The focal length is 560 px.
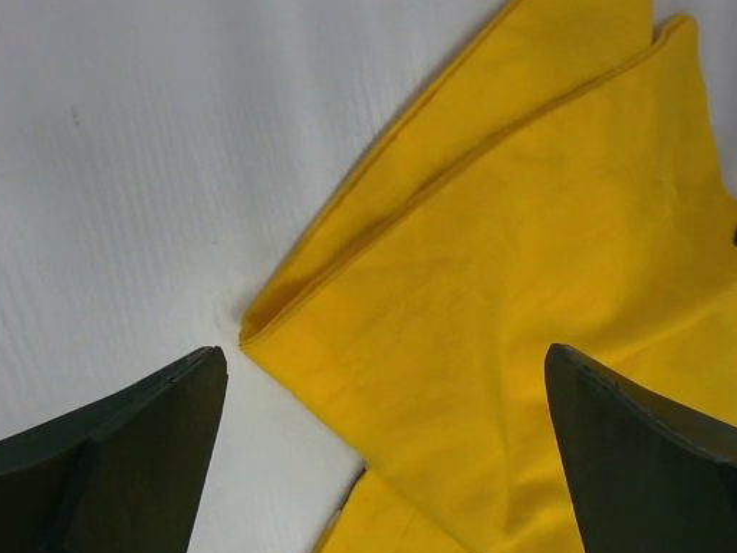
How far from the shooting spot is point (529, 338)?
0.295 m

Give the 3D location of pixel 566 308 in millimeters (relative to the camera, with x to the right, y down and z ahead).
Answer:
(106, 17, 297)

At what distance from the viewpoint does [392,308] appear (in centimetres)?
26.2

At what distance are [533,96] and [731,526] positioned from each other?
222mm

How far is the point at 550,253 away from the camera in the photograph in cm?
28.5

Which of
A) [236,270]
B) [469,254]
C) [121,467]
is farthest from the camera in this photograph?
[469,254]

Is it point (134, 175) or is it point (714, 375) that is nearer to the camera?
point (134, 175)

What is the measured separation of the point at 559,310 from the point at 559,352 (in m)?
0.168

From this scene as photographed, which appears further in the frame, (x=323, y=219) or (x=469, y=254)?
(x=469, y=254)

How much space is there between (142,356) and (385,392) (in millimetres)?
110

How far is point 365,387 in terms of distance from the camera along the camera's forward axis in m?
0.266

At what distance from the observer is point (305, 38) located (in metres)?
0.220

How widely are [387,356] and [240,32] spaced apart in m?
0.151

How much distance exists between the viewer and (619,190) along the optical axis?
28.8 centimetres

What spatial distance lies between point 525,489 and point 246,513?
0.507 ft

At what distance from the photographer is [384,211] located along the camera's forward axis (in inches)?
9.84

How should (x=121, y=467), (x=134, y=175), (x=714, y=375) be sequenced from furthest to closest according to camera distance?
(x=714, y=375), (x=134, y=175), (x=121, y=467)

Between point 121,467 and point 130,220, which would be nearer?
point 121,467

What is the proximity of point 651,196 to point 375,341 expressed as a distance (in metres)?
0.168

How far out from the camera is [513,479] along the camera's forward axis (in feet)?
1.016

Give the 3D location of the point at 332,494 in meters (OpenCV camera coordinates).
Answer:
(-0.019, 0.114, 0.290)

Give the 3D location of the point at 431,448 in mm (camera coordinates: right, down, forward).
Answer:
(32, 88, 283)

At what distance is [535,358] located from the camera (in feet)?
0.981
